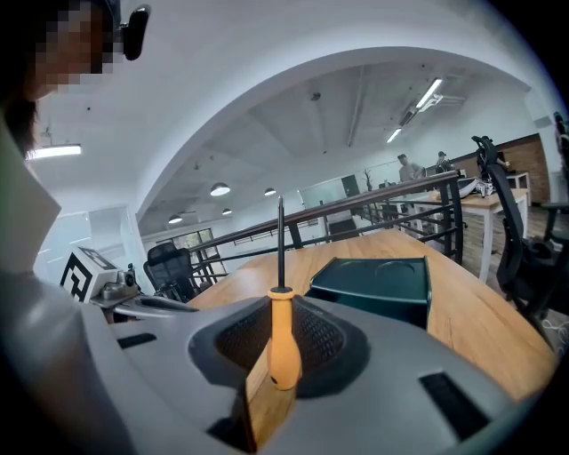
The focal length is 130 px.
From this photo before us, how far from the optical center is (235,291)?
524 millimetres

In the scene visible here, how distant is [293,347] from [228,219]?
688.1 centimetres

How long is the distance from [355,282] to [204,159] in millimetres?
4000

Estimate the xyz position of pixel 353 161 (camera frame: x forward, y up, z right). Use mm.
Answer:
(4553, 2638, 2680)

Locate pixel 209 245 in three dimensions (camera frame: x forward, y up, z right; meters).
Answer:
(1.317, -0.176, -0.796)

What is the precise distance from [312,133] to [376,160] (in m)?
2.813

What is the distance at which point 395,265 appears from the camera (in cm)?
24.8

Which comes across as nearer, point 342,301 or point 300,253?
point 342,301

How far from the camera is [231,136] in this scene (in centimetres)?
266.7

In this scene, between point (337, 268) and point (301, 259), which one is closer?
point (337, 268)

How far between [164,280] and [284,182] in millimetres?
5158

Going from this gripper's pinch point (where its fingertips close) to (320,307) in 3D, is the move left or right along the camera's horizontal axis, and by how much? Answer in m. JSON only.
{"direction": "right", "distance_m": 0.032}

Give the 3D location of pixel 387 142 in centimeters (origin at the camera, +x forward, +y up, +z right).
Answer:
(383.2, 329.4, 390.8)

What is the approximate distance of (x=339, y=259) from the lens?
0.371 metres

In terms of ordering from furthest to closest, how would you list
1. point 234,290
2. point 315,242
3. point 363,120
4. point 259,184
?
point 259,184
point 363,120
point 315,242
point 234,290

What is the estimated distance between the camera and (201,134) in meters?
1.098

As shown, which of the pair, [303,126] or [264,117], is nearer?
[264,117]

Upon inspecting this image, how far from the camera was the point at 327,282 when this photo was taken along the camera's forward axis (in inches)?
11.52

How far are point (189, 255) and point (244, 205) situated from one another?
5.111 metres

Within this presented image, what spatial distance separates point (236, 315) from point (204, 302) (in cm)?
57.4

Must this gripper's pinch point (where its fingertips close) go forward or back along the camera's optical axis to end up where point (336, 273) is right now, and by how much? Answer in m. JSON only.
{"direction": "forward", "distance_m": 0.206}

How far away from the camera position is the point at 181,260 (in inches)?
44.86

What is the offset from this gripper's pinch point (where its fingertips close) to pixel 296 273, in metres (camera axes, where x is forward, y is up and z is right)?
(0.437, -0.131, 0.058)

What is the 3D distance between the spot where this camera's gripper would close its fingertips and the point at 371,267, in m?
0.277

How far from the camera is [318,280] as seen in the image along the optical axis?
30.8cm

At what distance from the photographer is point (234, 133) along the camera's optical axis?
8.592 ft

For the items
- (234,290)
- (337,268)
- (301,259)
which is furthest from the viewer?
(301,259)
